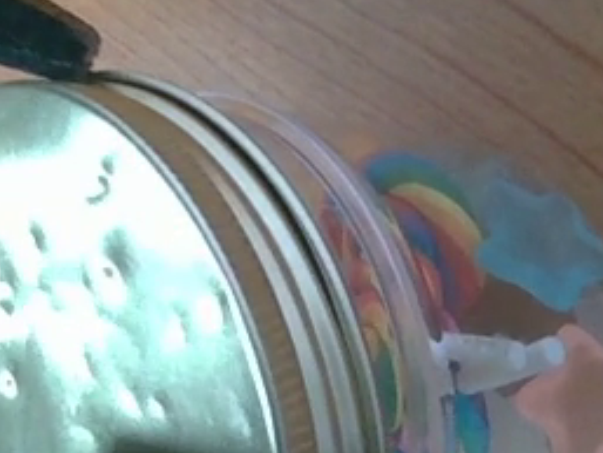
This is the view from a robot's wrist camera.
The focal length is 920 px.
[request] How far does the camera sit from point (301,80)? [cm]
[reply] Roughly 17.9 cm from the viewpoint.
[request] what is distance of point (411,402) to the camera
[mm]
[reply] Somewhere near 88 mm.
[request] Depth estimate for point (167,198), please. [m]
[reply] Roughly 0.083 m.
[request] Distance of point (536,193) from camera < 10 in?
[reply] yes
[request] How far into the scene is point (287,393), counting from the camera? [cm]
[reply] Point (287,393) sits about 7.7 cm away.
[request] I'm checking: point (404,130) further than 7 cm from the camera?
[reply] yes
